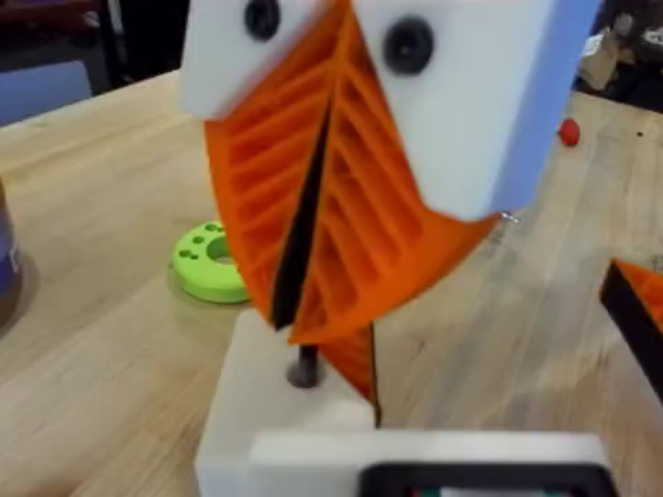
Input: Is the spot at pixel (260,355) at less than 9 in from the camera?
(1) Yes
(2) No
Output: 1
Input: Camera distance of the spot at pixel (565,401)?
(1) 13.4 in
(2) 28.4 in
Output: 1
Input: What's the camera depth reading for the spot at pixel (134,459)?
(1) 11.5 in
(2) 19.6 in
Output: 1
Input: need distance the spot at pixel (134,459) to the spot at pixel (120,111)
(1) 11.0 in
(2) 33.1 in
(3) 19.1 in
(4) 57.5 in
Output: 3
